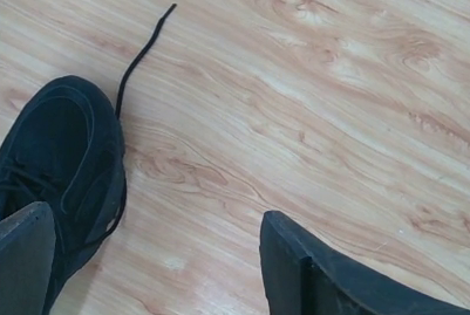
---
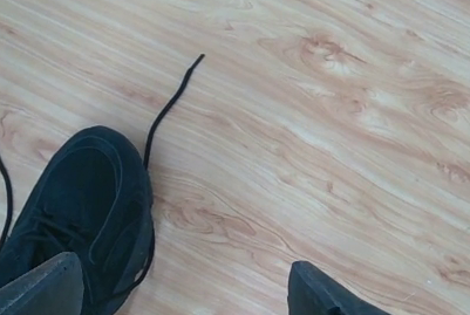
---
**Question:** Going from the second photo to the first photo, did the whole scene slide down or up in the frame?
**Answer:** up

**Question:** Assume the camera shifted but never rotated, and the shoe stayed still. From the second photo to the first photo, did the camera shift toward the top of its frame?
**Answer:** no

